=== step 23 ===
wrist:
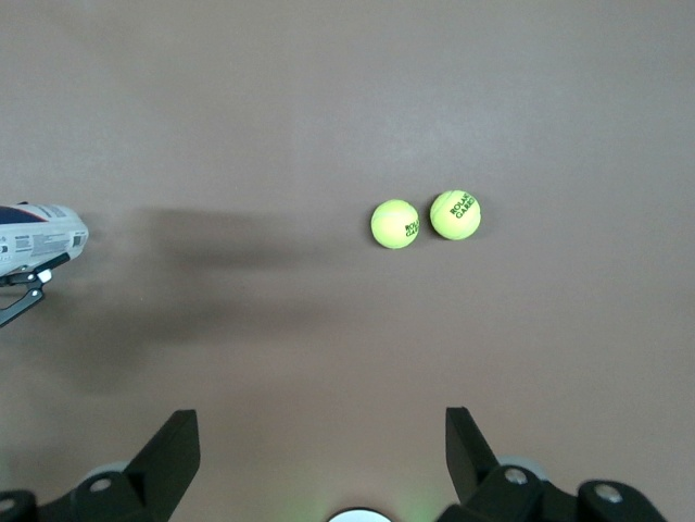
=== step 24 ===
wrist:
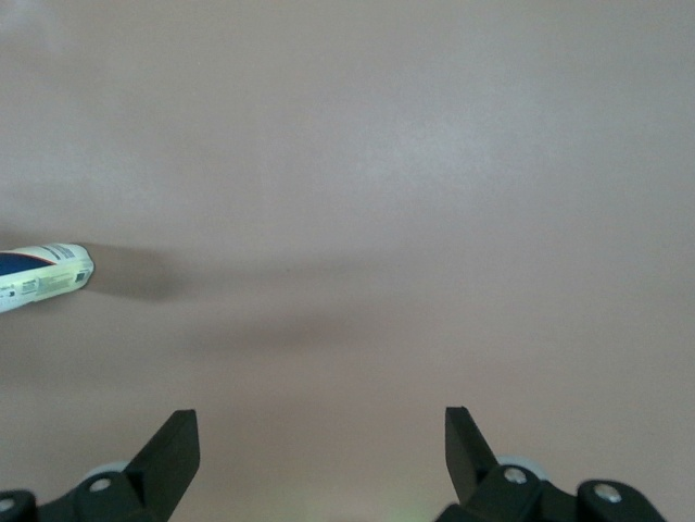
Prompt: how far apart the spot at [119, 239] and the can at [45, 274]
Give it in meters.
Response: 0.125 m

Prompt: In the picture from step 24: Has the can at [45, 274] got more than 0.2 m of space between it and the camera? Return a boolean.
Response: True

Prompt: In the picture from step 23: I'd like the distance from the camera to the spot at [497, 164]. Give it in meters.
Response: 0.607 m

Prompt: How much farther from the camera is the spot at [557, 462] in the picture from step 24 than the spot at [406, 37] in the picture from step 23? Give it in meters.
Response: 0.088 m

